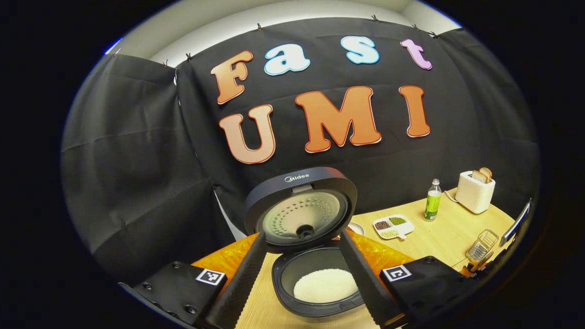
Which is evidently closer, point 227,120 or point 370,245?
point 370,245

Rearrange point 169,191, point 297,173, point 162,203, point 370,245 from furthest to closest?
point 169,191 → point 162,203 → point 297,173 → point 370,245

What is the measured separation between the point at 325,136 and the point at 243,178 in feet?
1.78

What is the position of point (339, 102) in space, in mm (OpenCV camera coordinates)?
(214, -327, 663)

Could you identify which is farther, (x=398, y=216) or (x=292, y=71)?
(x=292, y=71)

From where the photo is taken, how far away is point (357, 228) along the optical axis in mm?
576

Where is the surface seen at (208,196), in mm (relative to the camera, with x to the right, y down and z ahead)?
(-538, 230, 900)

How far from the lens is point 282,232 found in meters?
0.33

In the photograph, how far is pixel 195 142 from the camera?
880 millimetres

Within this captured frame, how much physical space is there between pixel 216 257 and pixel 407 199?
93.3 cm

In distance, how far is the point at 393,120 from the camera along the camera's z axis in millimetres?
631

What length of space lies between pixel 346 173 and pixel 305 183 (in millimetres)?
556

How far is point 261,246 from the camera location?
127mm

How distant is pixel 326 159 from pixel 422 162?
0.54 m

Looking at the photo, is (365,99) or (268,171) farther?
(268,171)

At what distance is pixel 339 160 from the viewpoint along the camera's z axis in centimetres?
72.8

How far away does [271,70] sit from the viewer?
696mm

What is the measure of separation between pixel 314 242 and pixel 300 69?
0.82 metres

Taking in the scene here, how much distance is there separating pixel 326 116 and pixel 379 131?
266 mm

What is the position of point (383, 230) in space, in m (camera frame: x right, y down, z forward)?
(0.363, 0.299, 0.514)

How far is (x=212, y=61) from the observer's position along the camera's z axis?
0.74 metres

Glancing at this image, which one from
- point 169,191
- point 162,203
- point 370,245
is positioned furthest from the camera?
point 169,191

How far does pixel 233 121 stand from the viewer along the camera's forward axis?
0.81 metres
